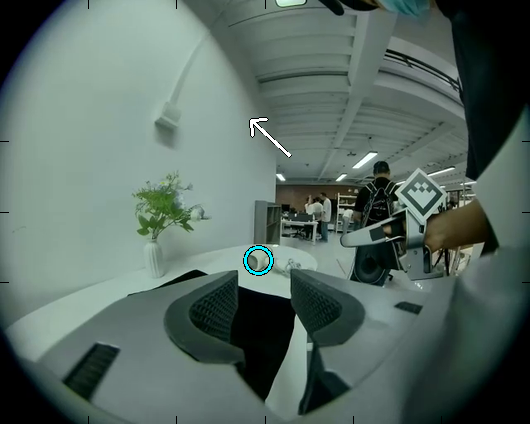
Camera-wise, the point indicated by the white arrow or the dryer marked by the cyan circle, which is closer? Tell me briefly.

The dryer marked by the cyan circle is closest.

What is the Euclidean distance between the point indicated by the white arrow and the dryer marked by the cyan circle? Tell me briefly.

Looks like 133 centimeters.

